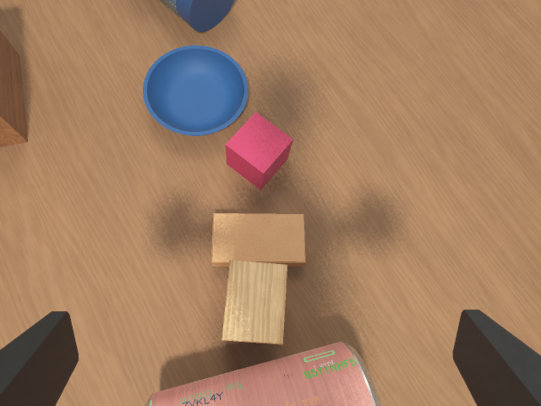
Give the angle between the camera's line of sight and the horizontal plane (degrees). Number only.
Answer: 71
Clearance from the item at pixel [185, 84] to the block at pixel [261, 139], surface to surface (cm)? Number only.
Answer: 1.2
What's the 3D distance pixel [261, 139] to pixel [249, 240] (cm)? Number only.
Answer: 7.0
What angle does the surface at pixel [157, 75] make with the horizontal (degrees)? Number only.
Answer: 58
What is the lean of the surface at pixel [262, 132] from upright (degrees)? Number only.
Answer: 90
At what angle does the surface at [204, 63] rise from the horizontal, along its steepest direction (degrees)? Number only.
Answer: 45
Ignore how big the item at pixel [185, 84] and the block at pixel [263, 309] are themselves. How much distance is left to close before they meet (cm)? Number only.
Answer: 9.9
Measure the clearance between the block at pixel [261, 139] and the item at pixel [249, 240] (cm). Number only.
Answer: 2.3
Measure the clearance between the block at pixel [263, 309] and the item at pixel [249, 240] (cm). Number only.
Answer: 0.4
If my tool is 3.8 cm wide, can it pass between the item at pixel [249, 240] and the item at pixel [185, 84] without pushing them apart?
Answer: Yes
